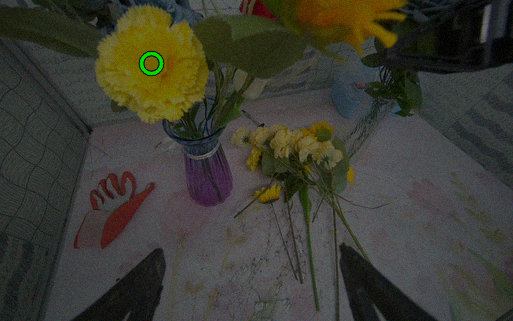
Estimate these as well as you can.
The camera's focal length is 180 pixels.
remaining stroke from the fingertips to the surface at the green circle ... 0.082 metres
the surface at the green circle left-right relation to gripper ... Left
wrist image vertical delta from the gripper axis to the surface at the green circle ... 0.085 metres up
